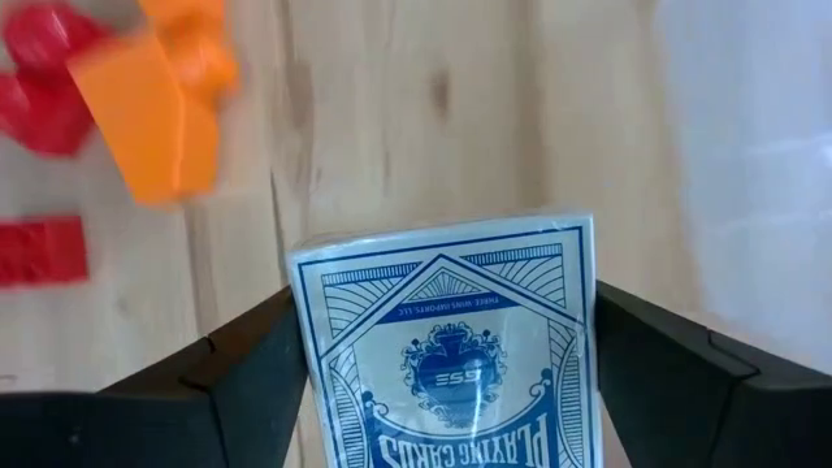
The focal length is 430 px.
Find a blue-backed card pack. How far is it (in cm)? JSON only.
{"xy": [446, 310], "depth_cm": 9.2}
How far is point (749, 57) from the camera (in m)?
0.200
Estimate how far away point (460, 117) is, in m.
0.202
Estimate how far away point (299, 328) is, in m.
0.090
